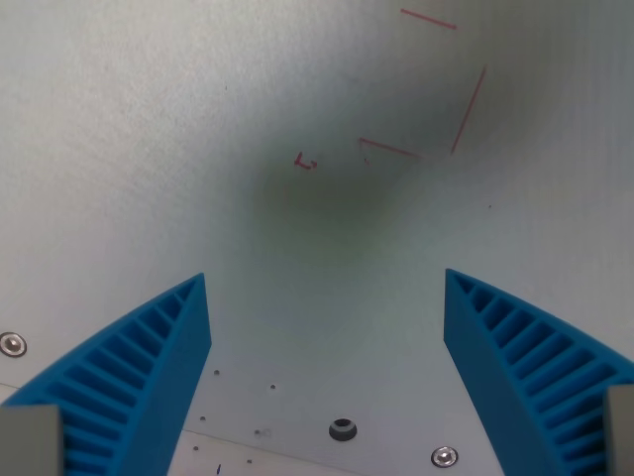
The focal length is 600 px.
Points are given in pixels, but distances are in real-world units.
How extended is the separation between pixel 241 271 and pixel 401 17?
0.525 ft

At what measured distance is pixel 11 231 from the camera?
0.335 m

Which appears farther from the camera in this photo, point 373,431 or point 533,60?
point 373,431

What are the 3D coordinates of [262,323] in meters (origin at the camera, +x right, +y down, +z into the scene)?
(-0.034, 0.043, 0.362)

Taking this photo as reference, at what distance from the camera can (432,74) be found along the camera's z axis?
0.988 ft

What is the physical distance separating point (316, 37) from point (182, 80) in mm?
70

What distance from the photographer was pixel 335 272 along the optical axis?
13.69 inches

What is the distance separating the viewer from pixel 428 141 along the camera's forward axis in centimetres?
31.6

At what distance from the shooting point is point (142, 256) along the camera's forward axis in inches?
13.47

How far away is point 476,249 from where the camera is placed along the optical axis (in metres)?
0.341

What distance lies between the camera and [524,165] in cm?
32.1

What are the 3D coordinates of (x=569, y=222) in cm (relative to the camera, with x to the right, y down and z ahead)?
(13.9, -1.6, 33.5)

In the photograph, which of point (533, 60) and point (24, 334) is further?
point (24, 334)

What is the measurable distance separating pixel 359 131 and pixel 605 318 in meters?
0.187

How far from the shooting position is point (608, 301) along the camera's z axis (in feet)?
1.164

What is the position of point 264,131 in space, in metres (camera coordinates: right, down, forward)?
(-0.028, -0.063, 0.313)

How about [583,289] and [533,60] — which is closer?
[533,60]

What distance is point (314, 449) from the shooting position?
402 millimetres

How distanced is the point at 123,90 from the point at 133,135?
2.3cm

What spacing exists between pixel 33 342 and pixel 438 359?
24.7cm

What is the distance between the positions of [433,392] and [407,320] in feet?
0.184
